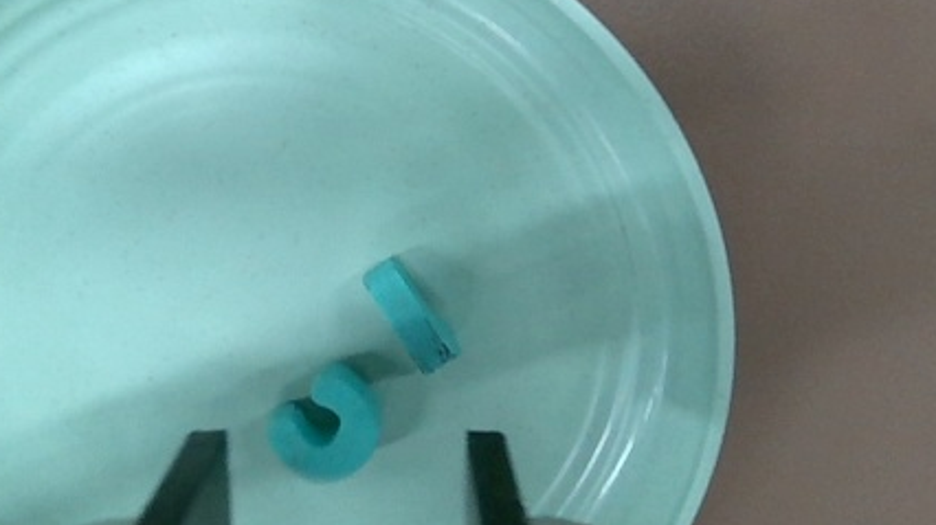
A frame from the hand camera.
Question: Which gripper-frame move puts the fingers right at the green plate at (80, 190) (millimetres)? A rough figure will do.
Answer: 57 millimeters left, 53 millimeters up, 22 millimeters forward

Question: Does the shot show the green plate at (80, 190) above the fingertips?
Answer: yes

